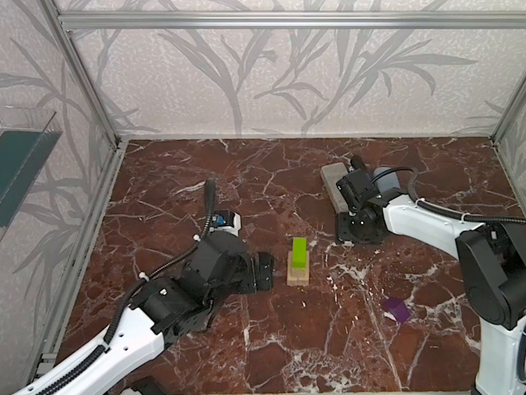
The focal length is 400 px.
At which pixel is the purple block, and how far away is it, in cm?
(396, 305), 88.9 cm
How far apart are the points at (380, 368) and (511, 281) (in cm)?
40.8
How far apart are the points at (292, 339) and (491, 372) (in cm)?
38.8
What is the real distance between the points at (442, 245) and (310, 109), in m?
0.69
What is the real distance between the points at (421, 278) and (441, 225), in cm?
40.0
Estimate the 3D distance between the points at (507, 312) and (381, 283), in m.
0.43
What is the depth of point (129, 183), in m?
1.13
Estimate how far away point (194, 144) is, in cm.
123.0
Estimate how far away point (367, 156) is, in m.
1.21
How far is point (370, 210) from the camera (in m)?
0.74
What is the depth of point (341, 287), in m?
0.94
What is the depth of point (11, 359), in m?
0.83
